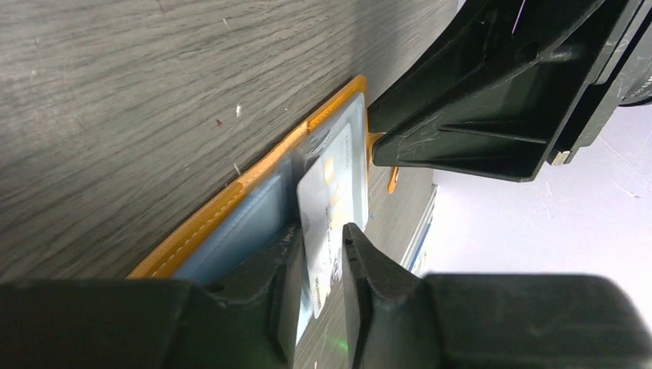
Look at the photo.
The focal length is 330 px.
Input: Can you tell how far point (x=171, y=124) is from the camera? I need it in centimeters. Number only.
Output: 8.4
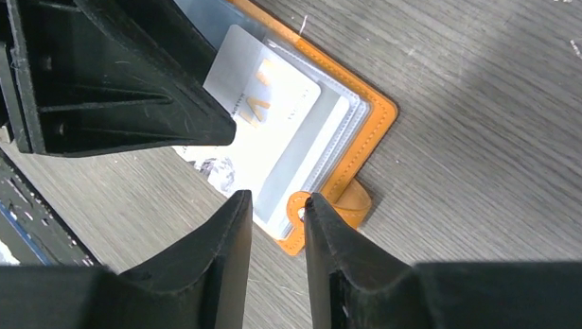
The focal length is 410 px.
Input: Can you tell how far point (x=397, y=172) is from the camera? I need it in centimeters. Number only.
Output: 18.8
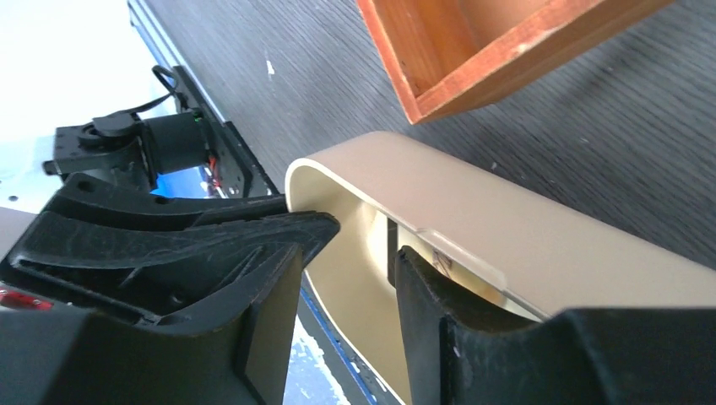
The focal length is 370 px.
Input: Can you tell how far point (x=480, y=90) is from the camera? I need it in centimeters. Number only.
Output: 10.9
